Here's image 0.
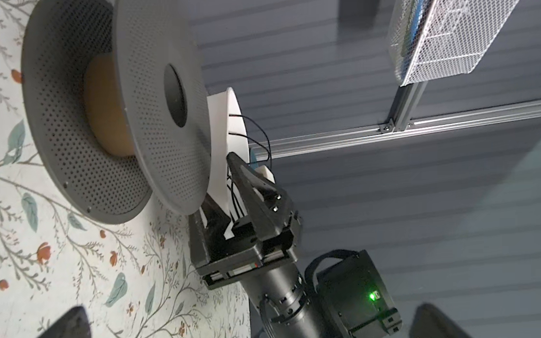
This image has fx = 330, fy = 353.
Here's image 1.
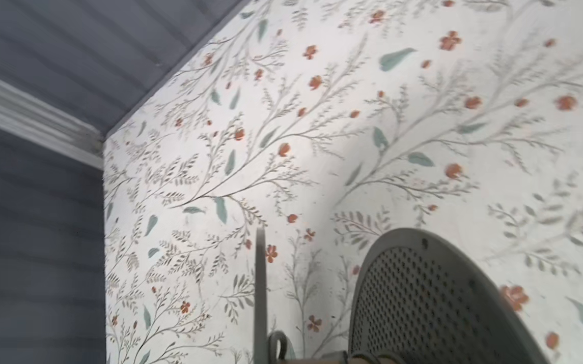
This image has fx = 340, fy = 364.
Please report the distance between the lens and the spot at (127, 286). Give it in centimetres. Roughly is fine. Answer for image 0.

30

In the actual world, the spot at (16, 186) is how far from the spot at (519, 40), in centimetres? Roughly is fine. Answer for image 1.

63

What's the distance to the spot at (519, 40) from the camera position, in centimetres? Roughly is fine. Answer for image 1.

29

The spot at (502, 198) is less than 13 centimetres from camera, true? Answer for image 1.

no

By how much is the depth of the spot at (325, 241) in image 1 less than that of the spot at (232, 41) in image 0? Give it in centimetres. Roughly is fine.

27

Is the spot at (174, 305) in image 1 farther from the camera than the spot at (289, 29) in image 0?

no

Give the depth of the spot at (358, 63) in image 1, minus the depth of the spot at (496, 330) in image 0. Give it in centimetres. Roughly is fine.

-41

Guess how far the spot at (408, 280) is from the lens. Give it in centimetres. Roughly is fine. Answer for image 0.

82

